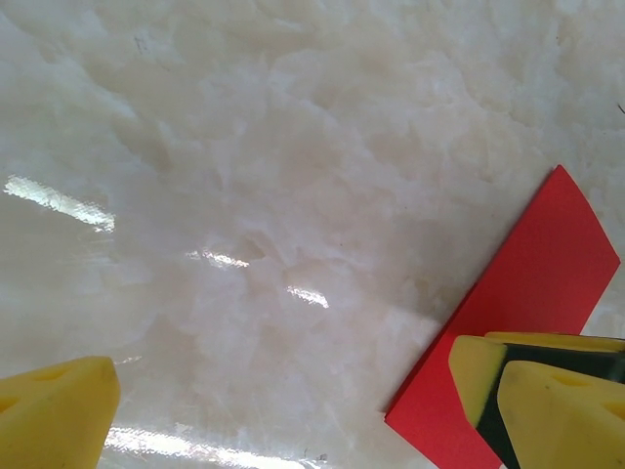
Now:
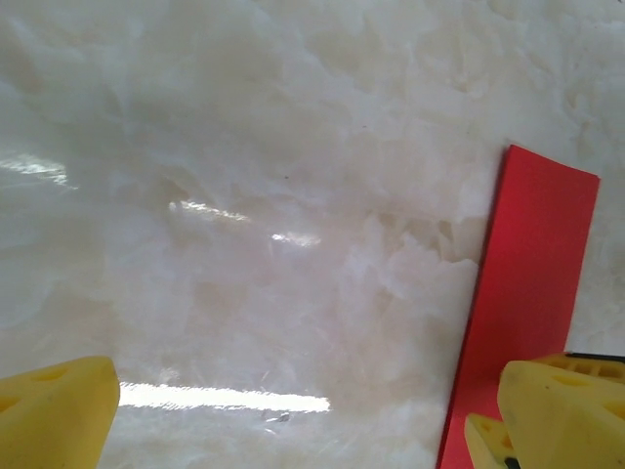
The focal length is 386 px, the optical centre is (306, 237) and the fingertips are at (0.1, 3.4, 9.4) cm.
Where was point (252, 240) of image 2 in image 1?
[310, 294]
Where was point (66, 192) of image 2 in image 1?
[175, 246]
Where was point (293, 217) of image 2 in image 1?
[344, 277]
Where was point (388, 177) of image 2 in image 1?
[424, 249]
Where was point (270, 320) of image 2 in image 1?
[318, 364]
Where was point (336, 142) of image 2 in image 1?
[383, 218]
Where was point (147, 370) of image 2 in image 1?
[216, 398]
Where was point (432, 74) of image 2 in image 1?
[463, 168]
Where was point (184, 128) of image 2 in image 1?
[266, 202]
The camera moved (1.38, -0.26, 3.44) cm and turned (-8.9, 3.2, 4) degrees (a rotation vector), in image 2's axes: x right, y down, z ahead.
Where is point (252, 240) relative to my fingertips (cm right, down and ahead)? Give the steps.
Match in image 1: (310, 294)
Lens distortion: small
Without the rotation = (310, 294) rotated by (8.9, -3.2, -4) degrees = (290, 234)
Shift in x = 290 - 252 = 38 px
Pixels from centre = 290 - 306 = -16 px
Depth = (focal length × move right - pixels from centre × move ahead) / shift = (386 × 1.38 - (-16) × 3.44) / 38 = (532.68 - (-55.04)) / 38 = 587.72 / 38 = 15.5 cm
Right of the camera = (x - centre x) × depth / focal length = (252 - 306) × 15.5 / 386 = -2.2 cm
Down from the camera = (y - centre y) × depth / focal length = (240 - 237) × 15.5 / 386 = 0.1 cm
From the fingertips = (right, down, depth) - fingertips = (-2.2, 0.1, 15.5) - (0.1, 3.4, 9.4) = (-2.3, -3.3, 6.1) cm
Between the fingers? no
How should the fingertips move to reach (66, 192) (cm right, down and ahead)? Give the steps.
Match in image 1: (175, 246)
Lens distortion: small
Without the rotation = (175, 246) rotated by (8.9, -3.2, -4) degrees = (148, 196)
Shift in x = 148 - 66 = 82 px
Pixels from centre = 148 - 306 = -158 px
Depth = (focal length × move right - pixels from centre × move ahead) / shift = (386 × 1.38 - (-158) × 3.44) / 82 = (532.68 - (-543.52)) / 82 = 1076.2 / 82 = 13.1 cm
Right of the camera = (x - centre x) × depth / focal length = (66 - 306) × 13.1 / 386 = -8.1 cm
Down from the camera = (y - centre y) × depth / focal length = (192 - 237) × 13.1 / 386 = -1.5 cm
From the fingertips = (right, down, depth) - fingertips = (-8.1, -1.5, 13.1) - (0.1, 3.4, 9.4) = (-8.2, -4.9, 3.7) cm
Between the fingers? no
